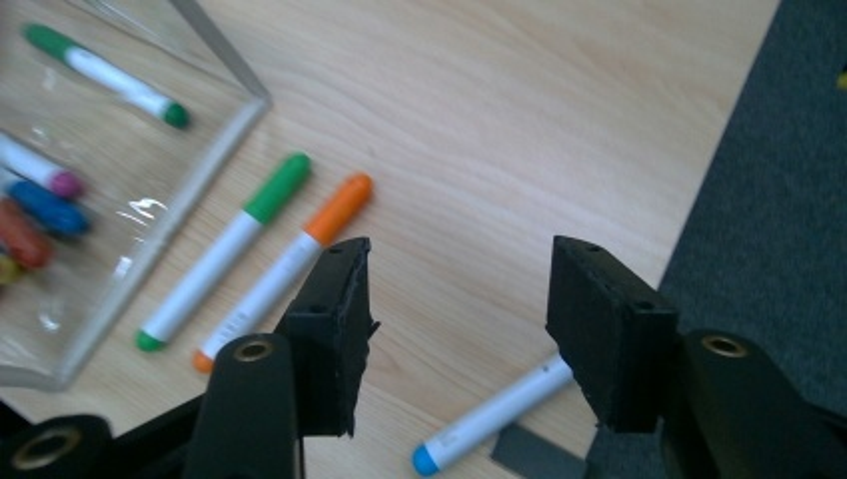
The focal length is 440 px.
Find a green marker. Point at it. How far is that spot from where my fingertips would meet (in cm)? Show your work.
Where the fingertips would meet: pixel (457, 264), depth ~ 11.2 cm
Green marker: pixel (262, 206), depth ~ 24.4 cm
Forward = object depth - fingertip depth = 24.4 - 11.2 = 13.2 cm
Right of the fingertips ~ -9.9 cm
Down from the fingertips ~ -2.5 cm
Straight-line distance = sqrt(forward**2 + right**2 + down**2) = sqrt(13.2**2 + (-9.9)**2 + (-2.5)**2) = 16.7 cm
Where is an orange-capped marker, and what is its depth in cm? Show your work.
Location: (350, 196)
Edges: (197, 368), (368, 179)
Apparent span = sqrt((368 - 197)**2 + (368 - 179)**2) = 255 px
Actual span ~ 13.4 cm
Depth = focal length * actual span / apparent span = 440 * 13.4 / 255 = 23.1 cm
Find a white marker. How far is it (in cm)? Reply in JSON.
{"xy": [522, 396], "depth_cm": 21.5}
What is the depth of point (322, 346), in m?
0.072
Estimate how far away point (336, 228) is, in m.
0.244
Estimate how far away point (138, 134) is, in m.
0.275
